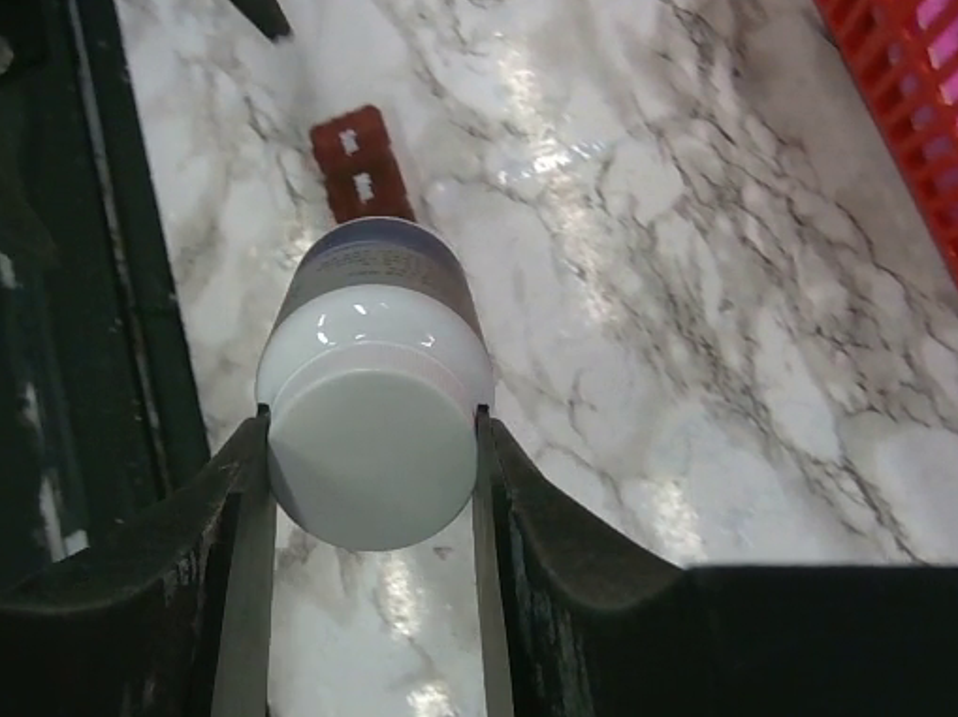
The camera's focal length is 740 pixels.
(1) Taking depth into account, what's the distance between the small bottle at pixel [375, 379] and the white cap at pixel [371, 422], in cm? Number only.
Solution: 0.8
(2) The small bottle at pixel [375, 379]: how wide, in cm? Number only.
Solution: 4.7
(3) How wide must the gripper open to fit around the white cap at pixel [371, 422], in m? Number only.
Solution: 0.037
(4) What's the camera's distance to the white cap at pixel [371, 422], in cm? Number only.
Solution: 13.0
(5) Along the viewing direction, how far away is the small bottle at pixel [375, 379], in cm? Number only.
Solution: 12.7
